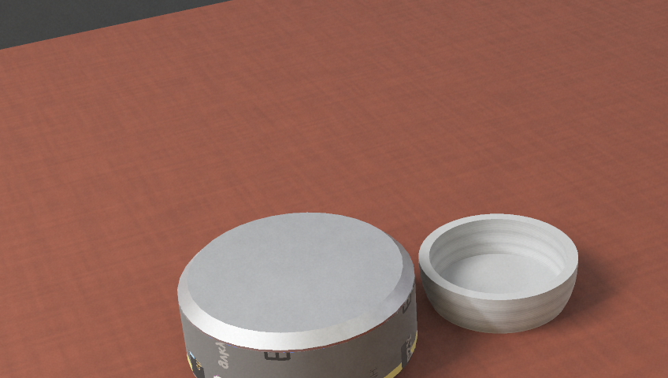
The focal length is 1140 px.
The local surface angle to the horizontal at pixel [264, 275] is 0°.
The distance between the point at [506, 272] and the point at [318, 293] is 96 mm.
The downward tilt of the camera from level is 29°.
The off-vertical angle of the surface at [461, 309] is 7°.
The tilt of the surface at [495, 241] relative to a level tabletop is 78°.
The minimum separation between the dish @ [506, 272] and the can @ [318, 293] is 8 mm.
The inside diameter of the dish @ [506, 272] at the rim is 52 mm.
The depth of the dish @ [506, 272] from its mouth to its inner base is 15 mm.
